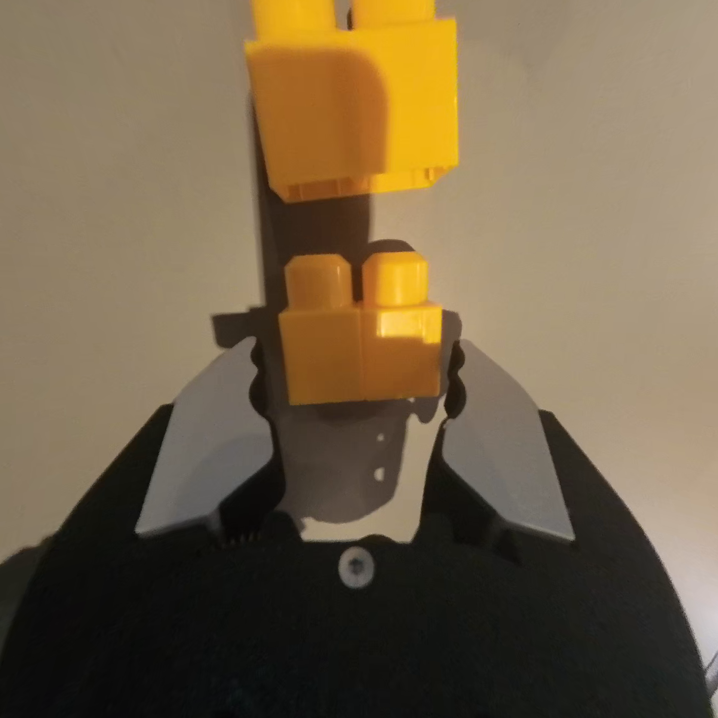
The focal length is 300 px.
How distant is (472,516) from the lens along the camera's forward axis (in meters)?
0.07

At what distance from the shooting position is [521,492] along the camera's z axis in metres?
0.07

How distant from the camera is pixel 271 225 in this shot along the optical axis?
0.13 metres

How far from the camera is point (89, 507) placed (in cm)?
6.1

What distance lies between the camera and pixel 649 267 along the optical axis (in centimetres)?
14.8

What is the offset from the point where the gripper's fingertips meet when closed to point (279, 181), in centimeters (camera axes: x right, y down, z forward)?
(-2.6, -4.8, -4.7)

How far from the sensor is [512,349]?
6.21 inches

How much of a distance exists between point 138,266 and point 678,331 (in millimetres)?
270

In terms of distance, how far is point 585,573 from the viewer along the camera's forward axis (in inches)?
2.07

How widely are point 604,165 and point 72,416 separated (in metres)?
0.28

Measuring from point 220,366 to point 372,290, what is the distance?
0.203 ft

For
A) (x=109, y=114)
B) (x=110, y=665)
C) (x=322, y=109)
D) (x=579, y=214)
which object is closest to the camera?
(x=110, y=665)

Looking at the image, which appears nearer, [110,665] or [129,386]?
[110,665]

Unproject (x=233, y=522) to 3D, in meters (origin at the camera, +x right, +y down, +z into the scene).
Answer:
(-0.027, 0.035, 0.064)

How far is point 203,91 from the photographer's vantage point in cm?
11.6

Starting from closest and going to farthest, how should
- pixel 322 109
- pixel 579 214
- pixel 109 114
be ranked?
pixel 322 109, pixel 109 114, pixel 579 214

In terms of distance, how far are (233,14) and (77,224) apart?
10.2cm

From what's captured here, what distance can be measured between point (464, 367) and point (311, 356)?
0.184 feet

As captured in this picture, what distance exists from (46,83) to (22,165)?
3.1 centimetres

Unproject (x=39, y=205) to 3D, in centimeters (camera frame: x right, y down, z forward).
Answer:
(-13.1, -6.3, 12.4)

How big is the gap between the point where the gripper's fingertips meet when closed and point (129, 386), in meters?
0.12

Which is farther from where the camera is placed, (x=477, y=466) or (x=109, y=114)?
(x=109, y=114)

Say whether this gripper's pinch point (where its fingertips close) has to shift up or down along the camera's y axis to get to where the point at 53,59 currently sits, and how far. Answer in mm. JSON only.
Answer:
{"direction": "up", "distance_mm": 100}

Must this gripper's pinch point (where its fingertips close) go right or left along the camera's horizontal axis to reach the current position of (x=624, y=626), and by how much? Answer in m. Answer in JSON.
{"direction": "right", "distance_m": 0.041}

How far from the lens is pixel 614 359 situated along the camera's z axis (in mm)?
163

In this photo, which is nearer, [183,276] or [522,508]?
[522,508]

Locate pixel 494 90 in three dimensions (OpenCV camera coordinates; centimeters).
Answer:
(5.5, -10.8, 12.2)
